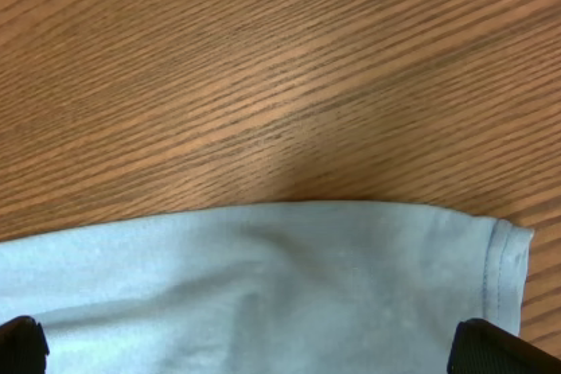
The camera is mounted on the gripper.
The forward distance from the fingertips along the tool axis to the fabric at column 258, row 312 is 10.6 cm.
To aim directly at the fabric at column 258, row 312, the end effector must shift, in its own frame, down.
